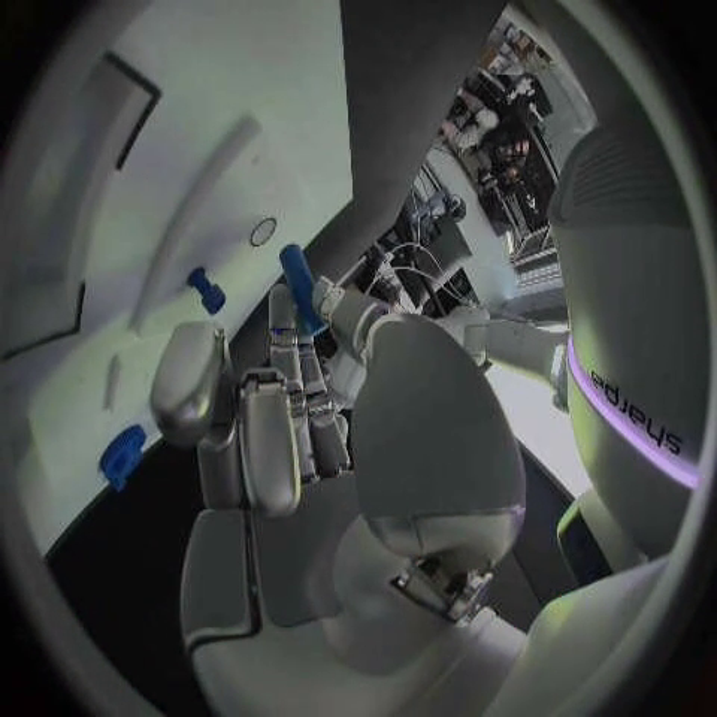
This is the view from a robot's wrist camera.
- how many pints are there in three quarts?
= there are six pints in three quarts.
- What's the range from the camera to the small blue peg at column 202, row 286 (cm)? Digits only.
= 9.2
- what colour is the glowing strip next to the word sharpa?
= purple
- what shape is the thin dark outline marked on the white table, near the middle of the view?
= round, like a ring
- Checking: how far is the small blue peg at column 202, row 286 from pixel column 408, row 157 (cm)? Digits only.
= 27.0
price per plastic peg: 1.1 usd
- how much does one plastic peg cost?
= 1.1 usd
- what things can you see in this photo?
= a robot hand, a robot body, a table, some small parts and a cluttered background
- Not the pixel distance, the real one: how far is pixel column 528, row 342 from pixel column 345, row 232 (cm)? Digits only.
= 40.9
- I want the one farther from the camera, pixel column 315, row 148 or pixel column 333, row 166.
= pixel column 333, row 166
